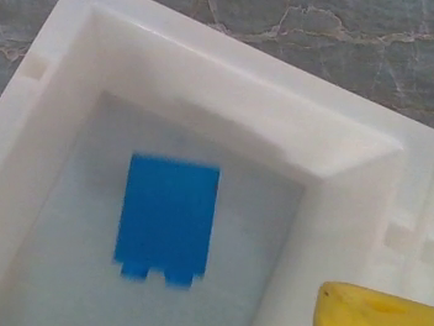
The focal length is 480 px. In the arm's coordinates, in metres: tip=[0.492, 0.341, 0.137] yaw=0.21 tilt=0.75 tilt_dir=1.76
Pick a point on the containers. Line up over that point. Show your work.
Containers: pixel (158, 59)
Going straight down, the gripper lands at: (144, 288)
Offset right in the picture ≈ 0.003 m
Offset up in the picture ≈ 0.075 m
Picture right, in the arm's axes = (cos(yaw), sin(yaw)) = (cos(0.21), sin(0.21)) = (0.978, 0.208)
Picture up, in the arm's axes = (-sin(yaw), cos(yaw)) = (-0.208, 0.978)
Move = offset right · picture right + offset up · picture up = 0.003 · (0.978, 0.208) + 0.075 · (-0.208, 0.978) = (-0.013, 0.074) m
Goal = tip + move = (0.492, 0.341) + (-0.013, 0.074) = (0.479, 0.415) m
Distance to move = √((-0.013)² + 0.074²) = 0.075 m
Lined up before the move (within 0.02 m)? 0.075 ≥ 0.02, so no
